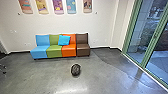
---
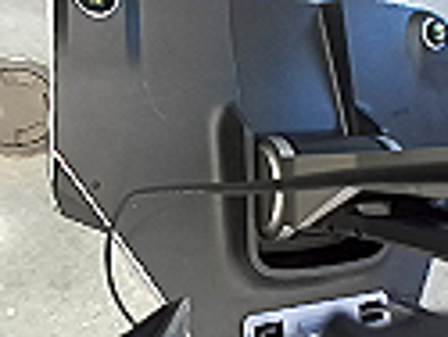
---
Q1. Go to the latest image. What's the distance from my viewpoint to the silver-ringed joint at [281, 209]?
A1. 13.8 inches

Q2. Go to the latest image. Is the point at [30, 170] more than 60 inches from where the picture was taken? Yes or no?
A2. No

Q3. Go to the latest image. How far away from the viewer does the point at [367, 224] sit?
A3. 10.6 inches

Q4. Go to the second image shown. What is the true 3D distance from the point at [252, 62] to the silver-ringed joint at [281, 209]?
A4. 9.7 inches

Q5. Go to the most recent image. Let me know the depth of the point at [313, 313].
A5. 16.8 inches

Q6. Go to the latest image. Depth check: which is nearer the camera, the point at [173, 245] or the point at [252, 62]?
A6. The point at [173, 245]

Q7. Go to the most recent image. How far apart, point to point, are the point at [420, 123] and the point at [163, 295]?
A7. 18.8 inches

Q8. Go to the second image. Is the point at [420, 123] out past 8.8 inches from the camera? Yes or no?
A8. Yes

